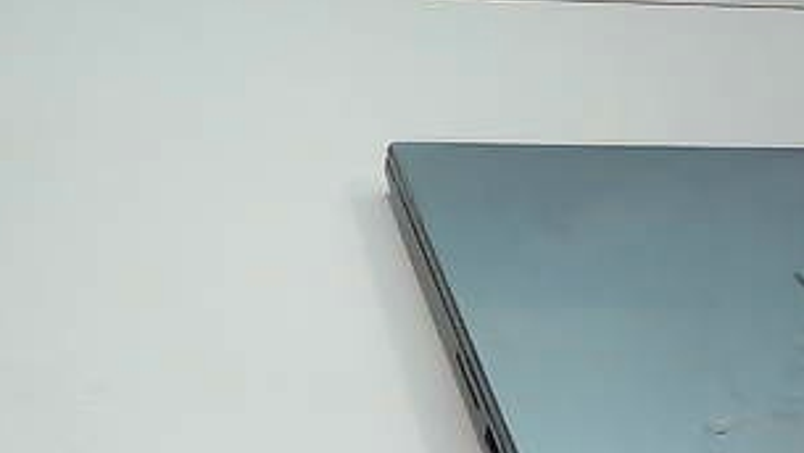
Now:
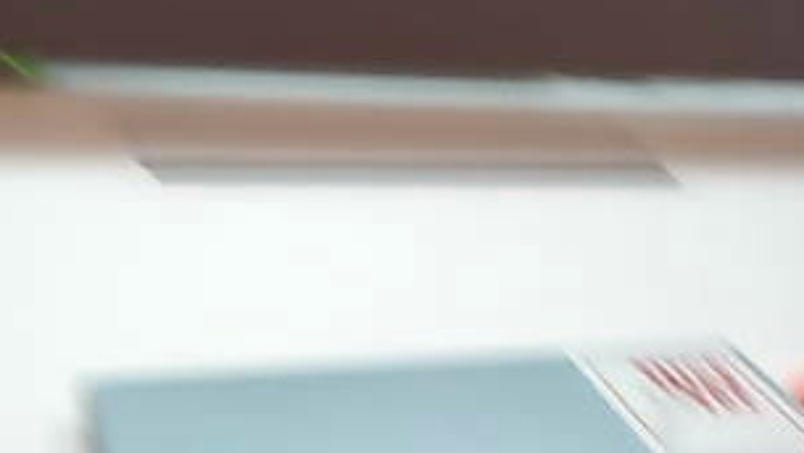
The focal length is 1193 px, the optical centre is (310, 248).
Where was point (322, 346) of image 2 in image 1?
[642, 142]
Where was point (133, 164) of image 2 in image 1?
out of view
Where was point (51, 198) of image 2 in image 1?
[345, 4]
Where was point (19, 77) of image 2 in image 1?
out of view
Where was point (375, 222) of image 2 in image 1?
[694, 34]
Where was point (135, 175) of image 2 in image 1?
out of view
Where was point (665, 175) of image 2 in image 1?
out of view
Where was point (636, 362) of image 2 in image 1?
out of view
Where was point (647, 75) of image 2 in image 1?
out of view
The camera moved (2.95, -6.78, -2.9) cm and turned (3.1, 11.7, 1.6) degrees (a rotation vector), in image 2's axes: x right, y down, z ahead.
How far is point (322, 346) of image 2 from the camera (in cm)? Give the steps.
In image 1: (642, 142)
Lens distortion: small
With the camera's turn undone = (642, 142) rotated by (-3.1, -11.7, -1.6) degrees = (388, 204)
Shift in y = 204 − 346 = -142 px
Pixels from centre = 204 − 248 = -44 px
Depth = (focal length × move down − pixels from centre × move ahead) / shift = (1193 × (-6.78) − (-44) × (-2.9)) / (-142) = (-8088.54 − 127.6) / (-142) = -8216.14 / (-142) = 57.9 cm
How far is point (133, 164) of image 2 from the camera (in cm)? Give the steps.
In image 1: out of view, so can't triangulate
Depth ≈ 72.2 cm
